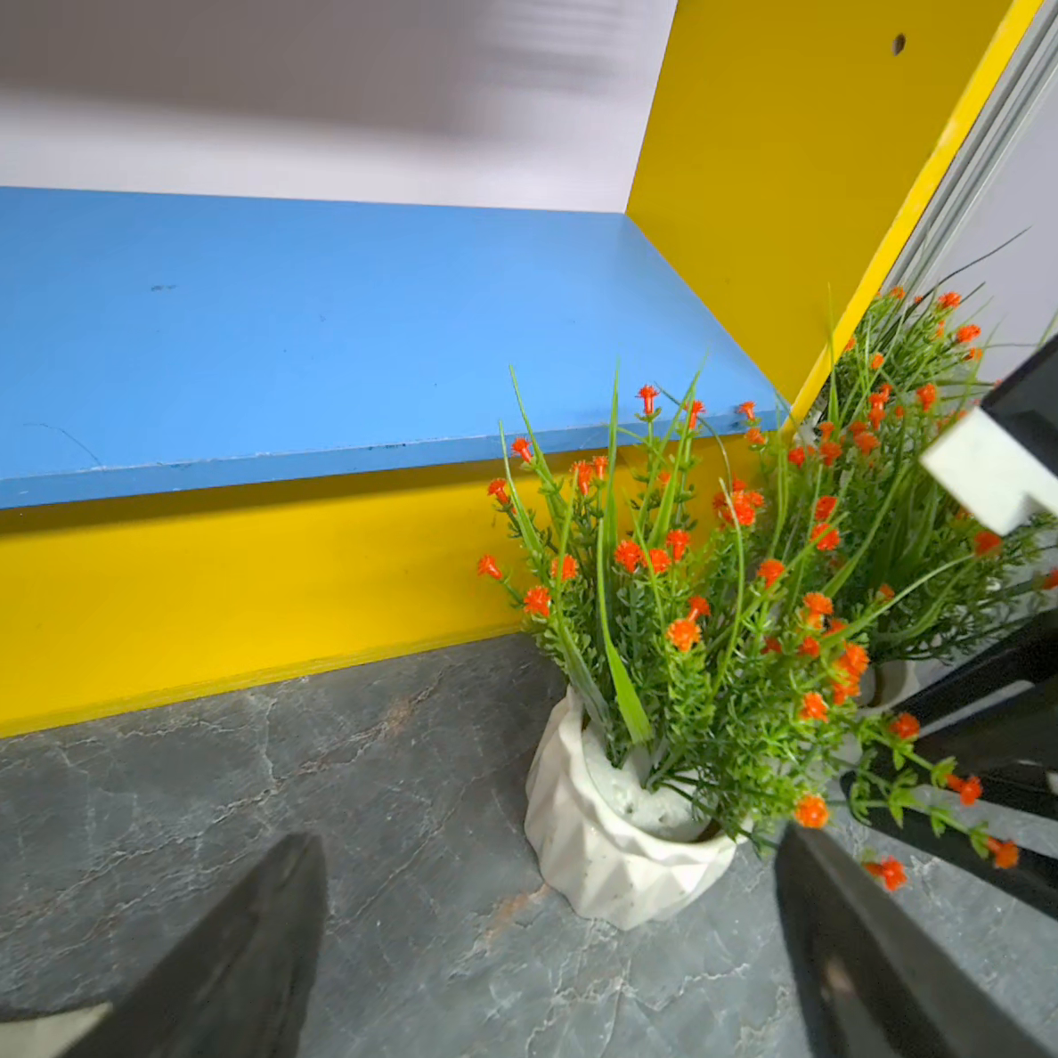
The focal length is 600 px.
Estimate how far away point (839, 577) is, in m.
0.214
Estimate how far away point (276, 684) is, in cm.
30.7
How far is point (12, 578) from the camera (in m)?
0.304
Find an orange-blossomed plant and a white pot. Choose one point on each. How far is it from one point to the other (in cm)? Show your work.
Orange-blossomed plant: pixel (689, 629), depth: about 16.4 cm
White pot: pixel (630, 877), depth: about 22.1 cm
Difference across the image: about 9.5 cm
Depth difference = 22.1 - 16.4 = 5.7 cm
Total distance = sqrt(difference across the image^2 + depth difference^2) = sqrt(9.5^2 + 5.7^2) = 11.1 cm
